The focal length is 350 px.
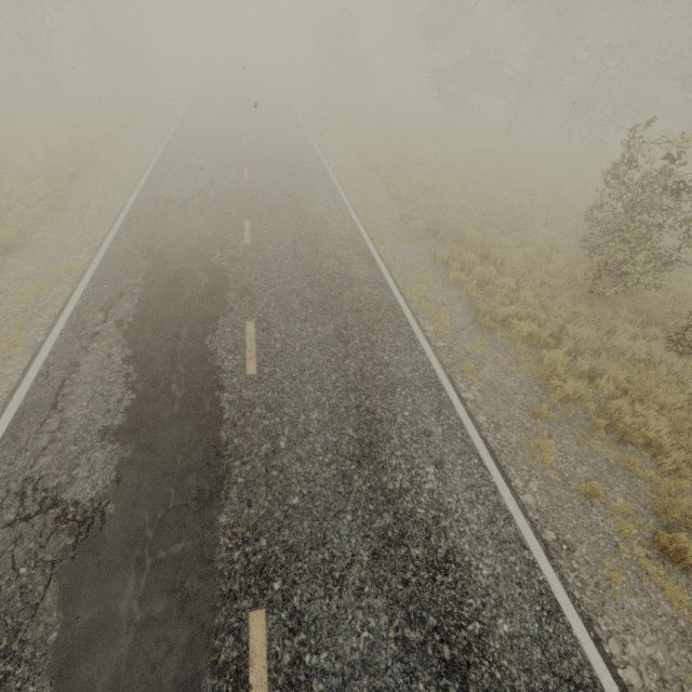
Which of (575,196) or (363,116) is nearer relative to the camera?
(575,196)

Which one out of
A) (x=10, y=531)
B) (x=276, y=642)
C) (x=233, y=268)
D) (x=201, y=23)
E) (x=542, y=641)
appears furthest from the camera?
(x=201, y=23)

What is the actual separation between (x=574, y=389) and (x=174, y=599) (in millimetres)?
7302

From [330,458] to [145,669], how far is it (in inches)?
114

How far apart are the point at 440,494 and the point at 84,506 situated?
4.73m

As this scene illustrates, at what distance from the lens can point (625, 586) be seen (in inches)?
180

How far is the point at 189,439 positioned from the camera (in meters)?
5.18

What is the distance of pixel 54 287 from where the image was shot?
7898 millimetres

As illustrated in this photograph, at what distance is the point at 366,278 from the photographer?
9125 mm

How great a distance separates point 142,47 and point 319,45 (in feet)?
65.9

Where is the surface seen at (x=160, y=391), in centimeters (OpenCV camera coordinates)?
(-309, 77, 577)

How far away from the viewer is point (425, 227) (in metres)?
11.3

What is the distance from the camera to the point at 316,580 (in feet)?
13.3

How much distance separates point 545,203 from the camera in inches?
555

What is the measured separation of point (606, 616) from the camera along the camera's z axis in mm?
4281

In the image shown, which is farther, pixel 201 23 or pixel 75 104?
pixel 201 23

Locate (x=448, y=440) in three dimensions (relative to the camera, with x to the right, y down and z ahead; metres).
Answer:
(1.69, 1.56, 5.72)

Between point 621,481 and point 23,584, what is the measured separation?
8.30 m

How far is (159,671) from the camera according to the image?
336 centimetres

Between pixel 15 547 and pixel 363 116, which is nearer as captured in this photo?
pixel 15 547

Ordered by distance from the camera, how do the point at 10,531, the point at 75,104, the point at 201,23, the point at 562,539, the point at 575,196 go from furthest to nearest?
the point at 201,23 → the point at 75,104 → the point at 575,196 → the point at 562,539 → the point at 10,531

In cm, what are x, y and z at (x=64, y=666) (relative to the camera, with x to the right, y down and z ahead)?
(-272, 310, 334)

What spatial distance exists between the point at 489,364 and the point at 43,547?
770 cm
